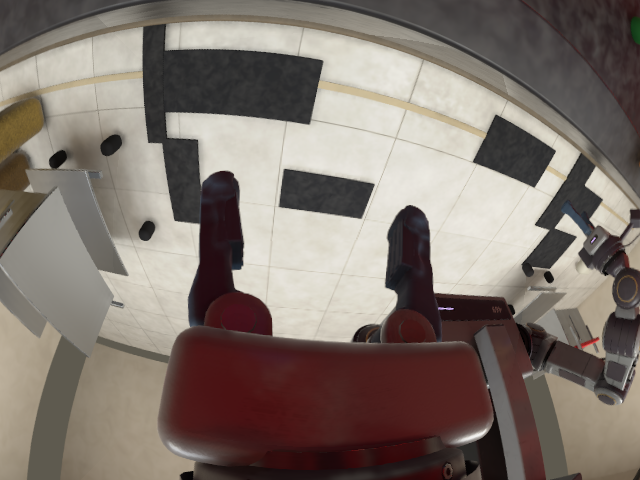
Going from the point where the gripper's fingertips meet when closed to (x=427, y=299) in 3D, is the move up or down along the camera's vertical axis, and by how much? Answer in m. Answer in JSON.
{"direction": "down", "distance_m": 0.037}

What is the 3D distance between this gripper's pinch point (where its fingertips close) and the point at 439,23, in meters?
0.339

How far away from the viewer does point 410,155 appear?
1.415 metres

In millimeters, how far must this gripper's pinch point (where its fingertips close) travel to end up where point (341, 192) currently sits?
1482

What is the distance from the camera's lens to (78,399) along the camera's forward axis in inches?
111.27

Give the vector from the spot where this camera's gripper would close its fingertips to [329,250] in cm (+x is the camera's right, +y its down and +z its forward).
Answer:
(7.1, 9.4, 182.9)

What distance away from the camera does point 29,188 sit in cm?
131.5

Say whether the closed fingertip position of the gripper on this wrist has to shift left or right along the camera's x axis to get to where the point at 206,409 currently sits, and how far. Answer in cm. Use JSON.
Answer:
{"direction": "left", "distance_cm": 1.8}

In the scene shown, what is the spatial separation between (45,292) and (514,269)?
361.5cm

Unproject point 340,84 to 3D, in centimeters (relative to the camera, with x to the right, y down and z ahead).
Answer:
(10.0, -75.8, 113.0)

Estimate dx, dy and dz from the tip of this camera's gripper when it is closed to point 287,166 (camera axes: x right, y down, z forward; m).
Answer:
(-0.185, -0.403, 1.336)

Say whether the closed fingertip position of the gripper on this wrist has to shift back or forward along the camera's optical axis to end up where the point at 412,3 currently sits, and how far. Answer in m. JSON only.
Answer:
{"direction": "forward", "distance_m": 0.105}

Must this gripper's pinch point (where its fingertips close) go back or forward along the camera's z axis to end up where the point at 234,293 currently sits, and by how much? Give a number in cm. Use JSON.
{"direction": "back", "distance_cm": 5.3}

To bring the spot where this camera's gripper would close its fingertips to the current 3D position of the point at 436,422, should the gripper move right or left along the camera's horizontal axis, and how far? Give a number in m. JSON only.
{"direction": "right", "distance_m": 0.024}

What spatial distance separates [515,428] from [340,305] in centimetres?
227.8

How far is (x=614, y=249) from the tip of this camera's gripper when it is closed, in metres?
0.463

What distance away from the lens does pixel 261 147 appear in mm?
1366

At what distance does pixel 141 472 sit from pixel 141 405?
4.235 feet

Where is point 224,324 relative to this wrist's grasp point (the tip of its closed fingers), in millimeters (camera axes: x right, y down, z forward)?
(-23, 37, -61)

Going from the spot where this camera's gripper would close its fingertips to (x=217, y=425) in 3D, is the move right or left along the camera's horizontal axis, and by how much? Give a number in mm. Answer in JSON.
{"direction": "left", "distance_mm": 16}
